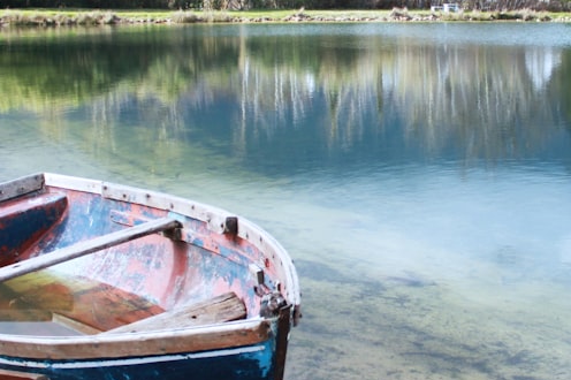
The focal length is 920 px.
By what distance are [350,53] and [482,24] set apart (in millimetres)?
19621

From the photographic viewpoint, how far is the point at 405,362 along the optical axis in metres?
5.58

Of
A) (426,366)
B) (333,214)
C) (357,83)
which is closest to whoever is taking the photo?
(426,366)

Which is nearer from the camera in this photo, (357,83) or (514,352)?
(514,352)

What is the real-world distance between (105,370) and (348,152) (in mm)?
8585

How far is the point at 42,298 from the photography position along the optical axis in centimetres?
643

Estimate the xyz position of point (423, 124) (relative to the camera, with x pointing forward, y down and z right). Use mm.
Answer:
(14621, -1050, 2218)

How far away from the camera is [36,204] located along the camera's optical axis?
686cm

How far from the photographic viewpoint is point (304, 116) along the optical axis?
15.6 metres

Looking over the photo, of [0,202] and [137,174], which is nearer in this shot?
[0,202]

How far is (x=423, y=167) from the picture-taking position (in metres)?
11.4

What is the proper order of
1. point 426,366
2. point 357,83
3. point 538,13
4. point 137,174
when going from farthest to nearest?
point 538,13 > point 357,83 > point 137,174 > point 426,366

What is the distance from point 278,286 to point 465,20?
46.2 meters

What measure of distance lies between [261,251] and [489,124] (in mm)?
10325

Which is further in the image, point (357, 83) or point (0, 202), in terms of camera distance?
point (357, 83)

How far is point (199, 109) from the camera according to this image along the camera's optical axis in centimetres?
1677

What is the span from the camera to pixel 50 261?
216 inches

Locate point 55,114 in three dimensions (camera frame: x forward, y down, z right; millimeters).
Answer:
(16292, -1306, -3898)

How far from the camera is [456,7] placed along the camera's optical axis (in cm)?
5491

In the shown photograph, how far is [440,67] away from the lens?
924 inches

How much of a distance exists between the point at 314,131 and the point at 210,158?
2398mm

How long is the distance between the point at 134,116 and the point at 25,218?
933cm

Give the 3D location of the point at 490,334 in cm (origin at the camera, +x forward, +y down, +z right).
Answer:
(599, 96, 136)
